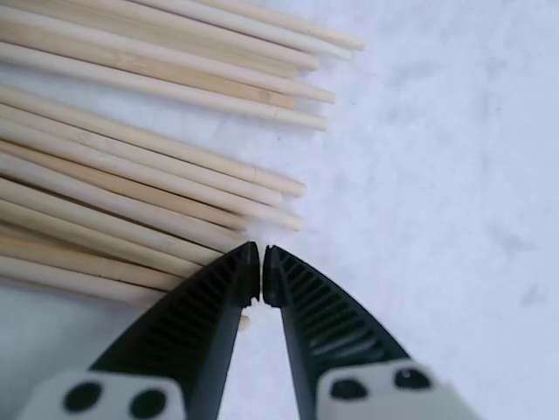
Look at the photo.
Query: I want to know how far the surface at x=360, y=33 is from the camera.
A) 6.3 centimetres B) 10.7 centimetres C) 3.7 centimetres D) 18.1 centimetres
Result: D
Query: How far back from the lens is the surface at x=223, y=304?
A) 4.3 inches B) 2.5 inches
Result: A
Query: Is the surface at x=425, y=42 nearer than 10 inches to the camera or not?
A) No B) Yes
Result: B
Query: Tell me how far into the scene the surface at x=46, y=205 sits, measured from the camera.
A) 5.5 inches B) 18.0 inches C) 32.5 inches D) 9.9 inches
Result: A
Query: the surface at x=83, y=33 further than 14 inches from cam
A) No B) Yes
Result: A
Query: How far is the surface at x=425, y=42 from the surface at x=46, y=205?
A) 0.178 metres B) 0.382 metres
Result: A
